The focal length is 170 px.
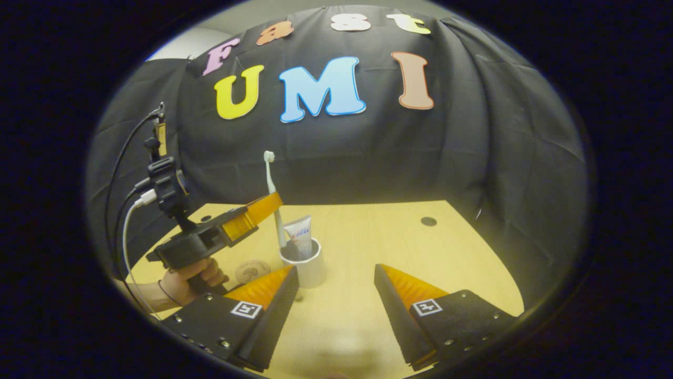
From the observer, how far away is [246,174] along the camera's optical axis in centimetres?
67.5

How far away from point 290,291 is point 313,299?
196 mm

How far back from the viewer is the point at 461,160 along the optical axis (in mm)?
556

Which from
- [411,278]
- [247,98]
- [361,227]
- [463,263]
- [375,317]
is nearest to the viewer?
[411,278]

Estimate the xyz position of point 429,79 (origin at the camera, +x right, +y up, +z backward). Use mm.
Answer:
(369, 525, -445)

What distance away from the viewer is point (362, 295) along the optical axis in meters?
0.256

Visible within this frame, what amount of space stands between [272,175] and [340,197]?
0.305 m

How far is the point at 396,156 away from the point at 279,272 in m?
0.596

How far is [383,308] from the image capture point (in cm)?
22.2

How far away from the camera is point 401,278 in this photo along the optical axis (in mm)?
112

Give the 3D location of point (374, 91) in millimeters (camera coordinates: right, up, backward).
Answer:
(134, 428, -501)

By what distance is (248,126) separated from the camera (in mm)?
592

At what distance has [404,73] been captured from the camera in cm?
44.7

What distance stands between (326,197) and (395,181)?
0.951 feet

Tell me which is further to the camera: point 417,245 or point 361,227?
point 361,227

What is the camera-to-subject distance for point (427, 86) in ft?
1.507

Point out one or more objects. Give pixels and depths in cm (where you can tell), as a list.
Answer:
- pale wooden bench (368,231): 44.9 cm
- cup (309,266): 25.2 cm
- toothbrush (271,179)

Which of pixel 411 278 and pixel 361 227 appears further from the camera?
pixel 361 227
